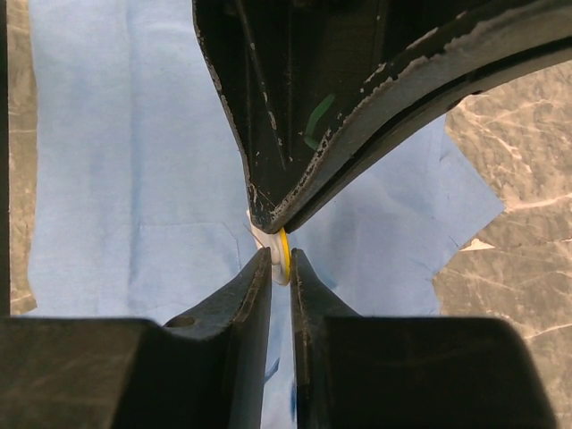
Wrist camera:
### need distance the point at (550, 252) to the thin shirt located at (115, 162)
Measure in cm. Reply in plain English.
That's roughly 39.4 cm.

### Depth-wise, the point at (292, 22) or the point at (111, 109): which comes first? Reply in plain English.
the point at (292, 22)

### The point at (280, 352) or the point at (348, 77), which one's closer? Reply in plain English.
The point at (348, 77) is the nearer one.

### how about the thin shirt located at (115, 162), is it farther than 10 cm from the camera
Yep

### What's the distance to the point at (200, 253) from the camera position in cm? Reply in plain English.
30.1 cm or so.

